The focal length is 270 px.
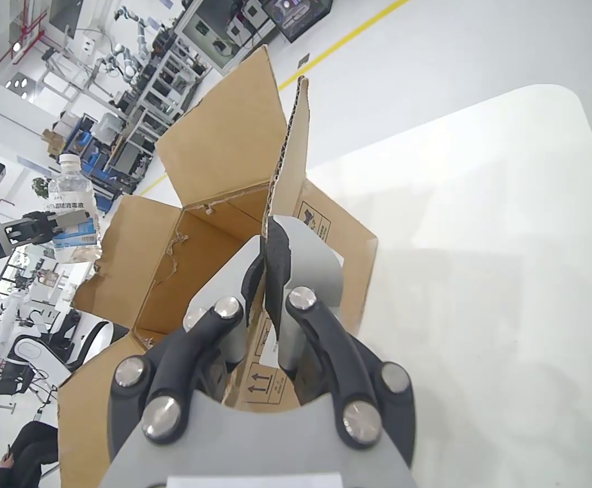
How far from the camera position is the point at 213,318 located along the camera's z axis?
0.080m

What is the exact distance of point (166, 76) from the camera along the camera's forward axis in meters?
4.378

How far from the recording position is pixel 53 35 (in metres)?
4.791

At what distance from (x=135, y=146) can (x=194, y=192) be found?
5.496 meters

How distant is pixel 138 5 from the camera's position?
457.8 centimetres

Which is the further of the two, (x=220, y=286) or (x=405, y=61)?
(x=405, y=61)

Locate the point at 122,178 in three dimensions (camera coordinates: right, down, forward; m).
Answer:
(-3.386, -1.266, 4.785)

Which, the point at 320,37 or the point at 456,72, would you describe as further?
the point at 320,37

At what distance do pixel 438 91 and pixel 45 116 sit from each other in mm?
6423

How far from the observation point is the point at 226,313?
8.1cm

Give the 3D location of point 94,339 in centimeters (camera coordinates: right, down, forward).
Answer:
(-166.2, 79.2, 200.7)

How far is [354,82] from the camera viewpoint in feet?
5.160

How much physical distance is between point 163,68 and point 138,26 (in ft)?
2.681

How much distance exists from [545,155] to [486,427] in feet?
0.847

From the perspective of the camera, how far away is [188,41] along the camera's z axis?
2.902 meters

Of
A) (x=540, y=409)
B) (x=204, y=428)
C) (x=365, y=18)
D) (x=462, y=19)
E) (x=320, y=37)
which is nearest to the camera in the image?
(x=204, y=428)

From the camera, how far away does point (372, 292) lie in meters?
0.337

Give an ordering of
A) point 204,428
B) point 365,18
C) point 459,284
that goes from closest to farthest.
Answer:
point 204,428 < point 459,284 < point 365,18

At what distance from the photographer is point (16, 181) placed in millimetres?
4683

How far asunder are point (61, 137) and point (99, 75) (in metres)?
1.397

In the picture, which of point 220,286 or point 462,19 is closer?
point 220,286

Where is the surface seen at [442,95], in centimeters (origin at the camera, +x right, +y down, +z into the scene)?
(61.8, -62.7, 113.7)

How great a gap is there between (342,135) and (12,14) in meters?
7.860
